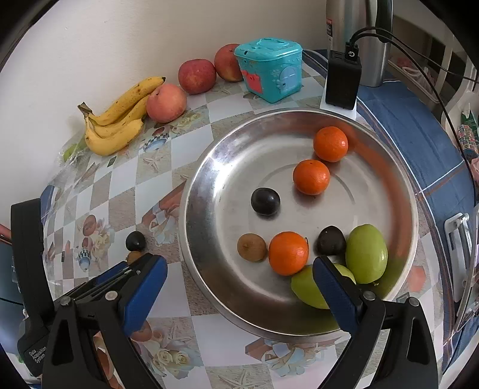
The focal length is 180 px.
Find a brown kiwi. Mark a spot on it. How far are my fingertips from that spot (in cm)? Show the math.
Where the fingertips would meet: pixel (240, 256), depth: about 12.9 cm
Brown kiwi: pixel (251, 246), depth: about 15.5 cm
Forward = object depth - fingertip depth = 15.5 - 12.9 = 2.6 cm
Right of the fingertips: about 1.0 cm
Down from the fingertips: about -0.2 cm
Straight-line distance = sqrt(forward^2 + right^2 + down^2) = sqrt(2.6^2 + 1.0^2 + (-0.2)^2) = 2.8 cm
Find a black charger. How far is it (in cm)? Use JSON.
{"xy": [345, 68], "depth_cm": 12.5}
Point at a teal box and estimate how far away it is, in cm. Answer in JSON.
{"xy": [270, 62], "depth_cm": 17.6}
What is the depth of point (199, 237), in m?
0.17
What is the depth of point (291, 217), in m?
0.18
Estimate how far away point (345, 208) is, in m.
0.17
